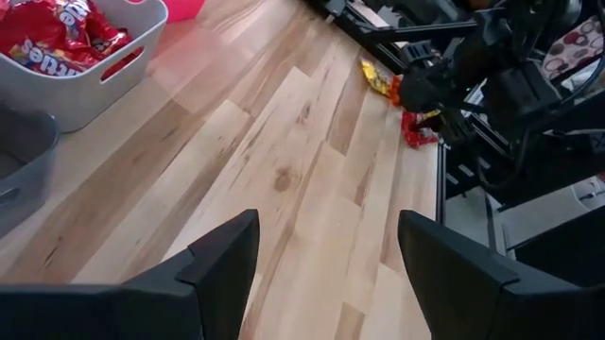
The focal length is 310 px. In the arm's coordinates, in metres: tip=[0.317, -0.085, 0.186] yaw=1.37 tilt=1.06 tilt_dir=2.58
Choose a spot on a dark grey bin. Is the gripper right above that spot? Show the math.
Dark grey bin: at (28, 128)
Going straight down, the gripper lands at: (190, 314)
Error right in the image ~ -0.141 m
Error up in the image ~ 0.096 m
Image right, in the arm's axes = (cos(yaw), sin(yaw)) = (cos(1.37), sin(1.37)) = (0.199, 0.980)
Image up, in the arm's axes = (-sin(yaw), cos(yaw)) = (-0.980, 0.199)
Move = error right * image right + error up * image up = -0.141 * (0.199, 0.980) + 0.096 * (-0.980, 0.199) = (-0.122, -0.119) m
Target = tip + move = (0.317, -0.085) + (-0.122, -0.119) = (0.195, -0.204) m
Length of the move = sqrt((-0.122)**2 + (-0.119)**2) = 0.170 m
Lined up (within 0.02 m)? 0.170 >= 0.02, so no
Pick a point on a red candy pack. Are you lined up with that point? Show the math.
Red candy pack: at (60, 37)
Going straight down, the gripper lands at: (190, 314)
Error right in the image ~ -0.156 m
Error up in the image ~ 0.181 m
Image right, in the arm's axes = (cos(yaw), sin(yaw)) = (cos(1.37), sin(1.37)) = (0.199, 0.980)
Image up, in the arm's axes = (-sin(yaw), cos(yaw)) = (-0.980, 0.199)
Move = error right * image right + error up * image up = -0.156 * (0.199, 0.980) + 0.181 * (-0.980, 0.199) = (-0.208, -0.117) m
Target = tip + move = (0.317, -0.085) + (-0.208, -0.117) = (0.109, -0.202) m
Length of the move = sqrt((-0.208)**2 + (-0.117)**2) = 0.239 m
Lined up (within 0.02 m)? 0.239 >= 0.02, so no
